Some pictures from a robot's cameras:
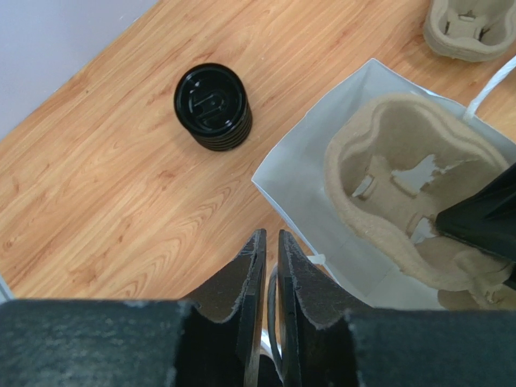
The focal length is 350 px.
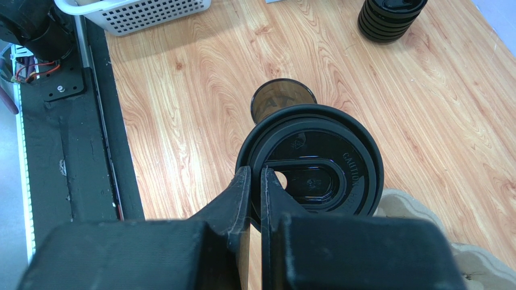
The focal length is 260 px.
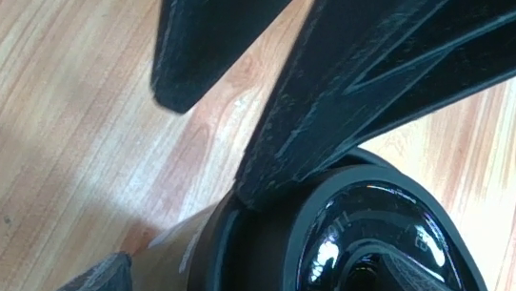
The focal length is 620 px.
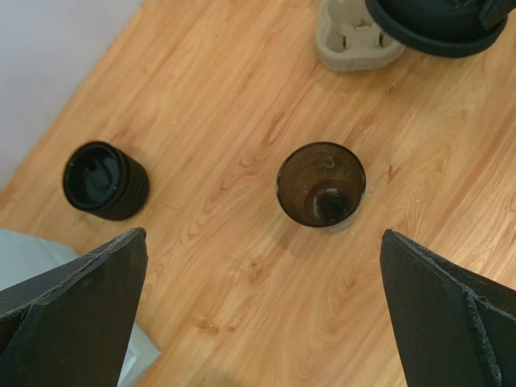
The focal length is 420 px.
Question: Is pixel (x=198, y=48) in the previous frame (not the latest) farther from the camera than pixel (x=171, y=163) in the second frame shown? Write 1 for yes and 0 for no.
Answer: 0

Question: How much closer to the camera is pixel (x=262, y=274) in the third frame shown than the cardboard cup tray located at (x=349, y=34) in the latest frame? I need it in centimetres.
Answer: 40.1 cm

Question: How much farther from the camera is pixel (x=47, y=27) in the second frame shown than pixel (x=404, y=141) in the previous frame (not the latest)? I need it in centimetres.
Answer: 8.5 cm

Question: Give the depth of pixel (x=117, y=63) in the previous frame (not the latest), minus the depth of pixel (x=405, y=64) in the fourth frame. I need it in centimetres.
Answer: -28.3 cm

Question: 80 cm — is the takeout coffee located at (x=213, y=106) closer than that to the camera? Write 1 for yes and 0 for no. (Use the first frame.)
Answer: 1

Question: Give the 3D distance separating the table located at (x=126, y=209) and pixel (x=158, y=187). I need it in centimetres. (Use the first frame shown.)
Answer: 5.8 cm

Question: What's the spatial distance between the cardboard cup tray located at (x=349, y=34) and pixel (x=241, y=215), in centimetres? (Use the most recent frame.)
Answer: 27.1 cm

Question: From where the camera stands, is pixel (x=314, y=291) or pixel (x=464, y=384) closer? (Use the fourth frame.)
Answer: pixel (x=464, y=384)

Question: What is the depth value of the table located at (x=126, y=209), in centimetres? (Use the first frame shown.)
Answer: 52.1 cm

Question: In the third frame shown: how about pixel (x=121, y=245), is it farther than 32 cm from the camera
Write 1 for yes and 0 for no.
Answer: 0

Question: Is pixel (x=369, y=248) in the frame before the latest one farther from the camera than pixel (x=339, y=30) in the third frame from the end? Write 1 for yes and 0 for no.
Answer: 0

